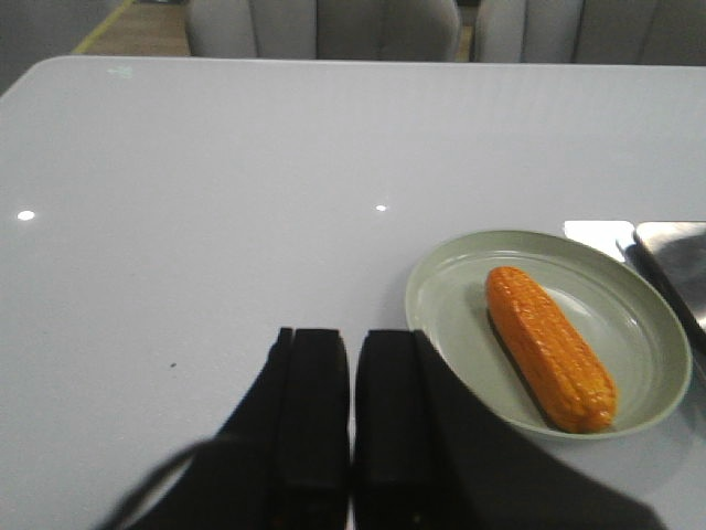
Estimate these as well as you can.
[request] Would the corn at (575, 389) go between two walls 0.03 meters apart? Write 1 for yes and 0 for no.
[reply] 0
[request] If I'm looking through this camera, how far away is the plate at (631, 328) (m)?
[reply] 0.410 meters.
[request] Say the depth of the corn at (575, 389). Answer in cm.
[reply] 32.8 centimeters.
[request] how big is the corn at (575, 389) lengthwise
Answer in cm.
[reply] 13.0 centimeters.
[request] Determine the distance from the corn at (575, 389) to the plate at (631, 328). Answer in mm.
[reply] 114 millimeters.
